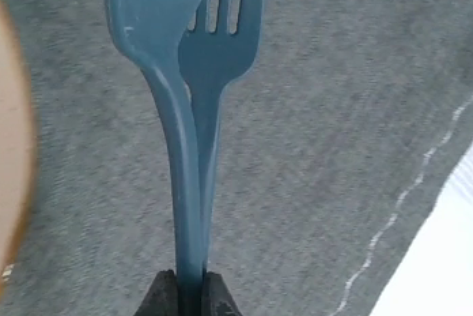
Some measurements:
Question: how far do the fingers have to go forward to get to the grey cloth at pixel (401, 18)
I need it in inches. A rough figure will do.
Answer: Close to 5in.

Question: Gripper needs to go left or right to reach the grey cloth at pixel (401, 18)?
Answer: Right, as far as I can tell.

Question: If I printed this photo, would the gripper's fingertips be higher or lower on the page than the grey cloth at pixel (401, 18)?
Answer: In the photo, the gripper's fingertips appear lower than the grey cloth at pixel (401, 18).

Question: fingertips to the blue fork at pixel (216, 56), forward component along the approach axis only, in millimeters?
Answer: Something like 25mm.

